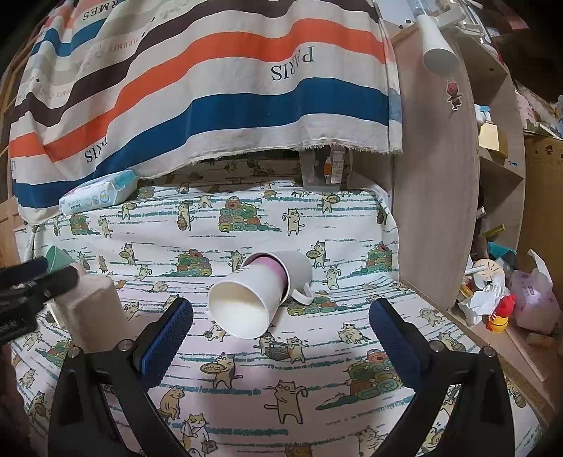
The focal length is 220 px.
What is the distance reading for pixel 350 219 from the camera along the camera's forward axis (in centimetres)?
40.2

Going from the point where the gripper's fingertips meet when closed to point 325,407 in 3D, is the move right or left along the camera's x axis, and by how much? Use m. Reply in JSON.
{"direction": "right", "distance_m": 0.037}

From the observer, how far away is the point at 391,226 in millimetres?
389

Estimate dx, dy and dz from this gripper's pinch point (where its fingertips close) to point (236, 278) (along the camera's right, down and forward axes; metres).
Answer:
(-0.049, 0.007, 0.096)

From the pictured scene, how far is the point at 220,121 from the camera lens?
0.996 ft

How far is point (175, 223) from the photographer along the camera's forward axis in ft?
1.18

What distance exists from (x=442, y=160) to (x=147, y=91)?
1.831 feet

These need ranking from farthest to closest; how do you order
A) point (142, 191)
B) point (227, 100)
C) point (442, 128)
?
point (142, 191)
point (227, 100)
point (442, 128)

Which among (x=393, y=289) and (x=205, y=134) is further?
(x=393, y=289)

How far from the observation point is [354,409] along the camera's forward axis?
0.450 feet

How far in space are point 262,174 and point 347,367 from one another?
443mm

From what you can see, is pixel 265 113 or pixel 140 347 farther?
pixel 265 113

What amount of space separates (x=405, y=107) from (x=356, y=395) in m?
0.44

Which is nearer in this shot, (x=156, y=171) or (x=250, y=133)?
(x=250, y=133)

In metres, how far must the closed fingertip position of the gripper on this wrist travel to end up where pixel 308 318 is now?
0.17

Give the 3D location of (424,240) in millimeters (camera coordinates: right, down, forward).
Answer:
(244, 6, 313)

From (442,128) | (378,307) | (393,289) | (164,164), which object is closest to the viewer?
(378,307)

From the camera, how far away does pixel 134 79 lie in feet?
0.95

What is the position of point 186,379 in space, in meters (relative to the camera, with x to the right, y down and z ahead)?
(-0.095, 0.143, 0.167)

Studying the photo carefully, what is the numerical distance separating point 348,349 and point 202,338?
173 mm

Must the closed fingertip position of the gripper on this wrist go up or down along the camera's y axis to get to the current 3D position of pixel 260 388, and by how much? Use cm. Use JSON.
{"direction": "down", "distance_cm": 10.4}

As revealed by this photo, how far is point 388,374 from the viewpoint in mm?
170

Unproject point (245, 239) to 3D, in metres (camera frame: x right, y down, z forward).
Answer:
(-0.064, 0.005, 0.386)

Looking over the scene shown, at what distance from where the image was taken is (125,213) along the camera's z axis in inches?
13.44

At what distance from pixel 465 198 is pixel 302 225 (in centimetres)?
28.4

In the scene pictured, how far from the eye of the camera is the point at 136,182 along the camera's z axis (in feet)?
1.39

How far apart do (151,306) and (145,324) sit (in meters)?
0.05
